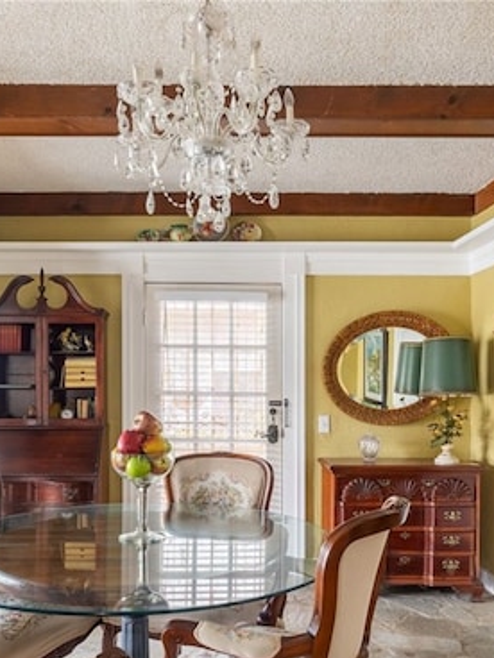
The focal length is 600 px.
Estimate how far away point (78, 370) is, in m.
3.943
